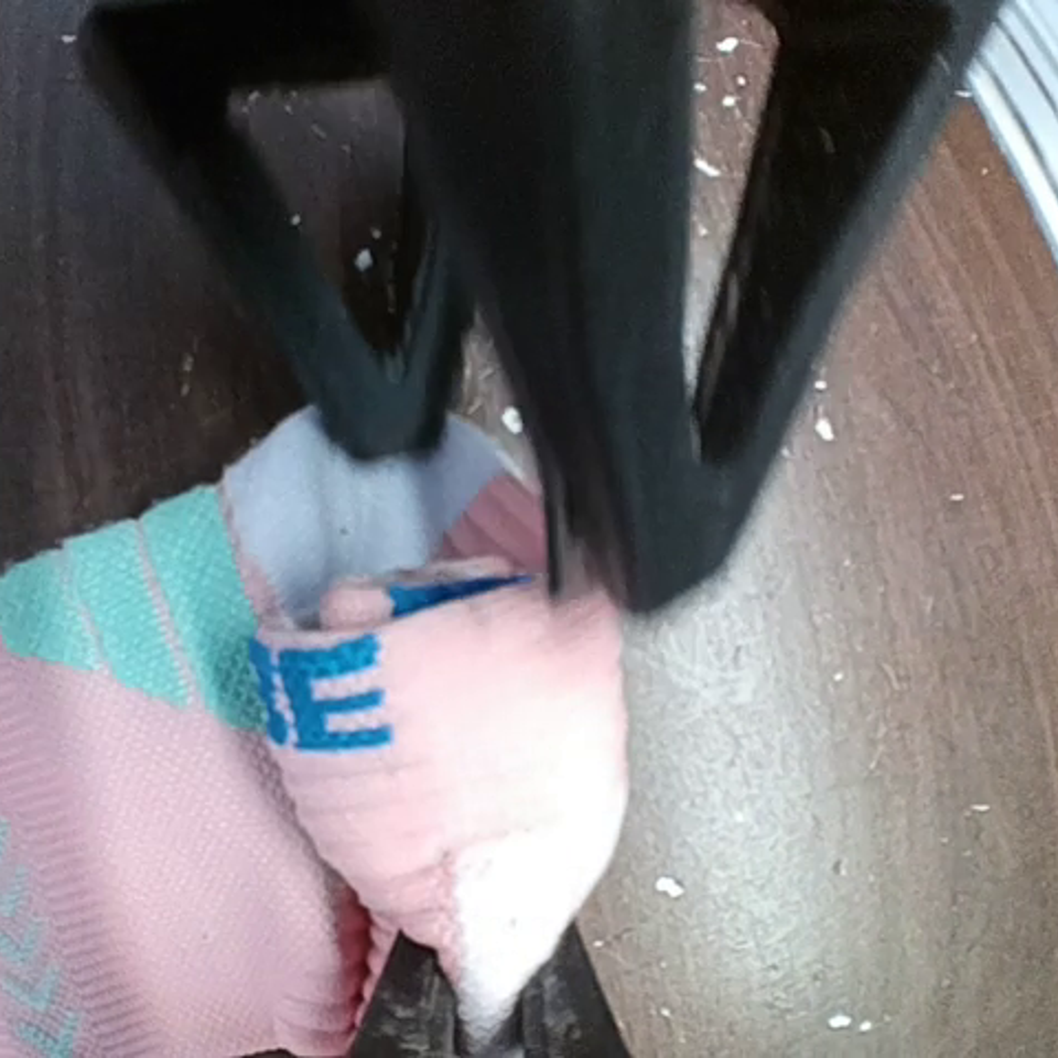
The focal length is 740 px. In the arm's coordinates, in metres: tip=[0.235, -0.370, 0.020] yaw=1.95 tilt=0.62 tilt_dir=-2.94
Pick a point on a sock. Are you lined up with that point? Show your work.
Sock: at (31, 843)
Going straight down, the gripper lands at: (487, 936)
Error right in the image ≈ -0.071 m
Error up in the image ≈ 0.007 m
Image right, in the arm's axes = (cos(yaw), sin(yaw)) = (cos(1.95), sin(1.95)) = (-0.370, 0.929)
Image up, in the arm's axes = (-sin(yaw), cos(yaw)) = (-0.929, -0.370)
Move = error right × image right + error up × image up = -0.071 × (-0.370, 0.929) + 0.007 × (-0.929, -0.370) = (0.020, -0.069) m
New position = tip + move = (0.235, -0.370) + (0.020, -0.069) = (0.255, -0.439) m
Distance to move = √(0.020² + (-0.069)²) = 0.072 m
Lined up (within 0.02 m)? 0.072 ≥ 0.02, so no
